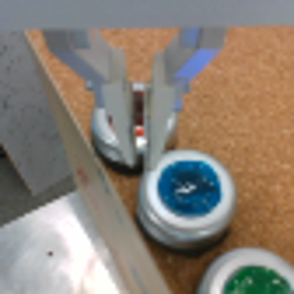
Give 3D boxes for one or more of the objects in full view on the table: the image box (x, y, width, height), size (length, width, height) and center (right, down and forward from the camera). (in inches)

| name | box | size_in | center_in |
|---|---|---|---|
| silver jar | [136, 150, 98, 98] | [2.5, 2.5, 1.9] | [1.1, 1.6, 10.3] |

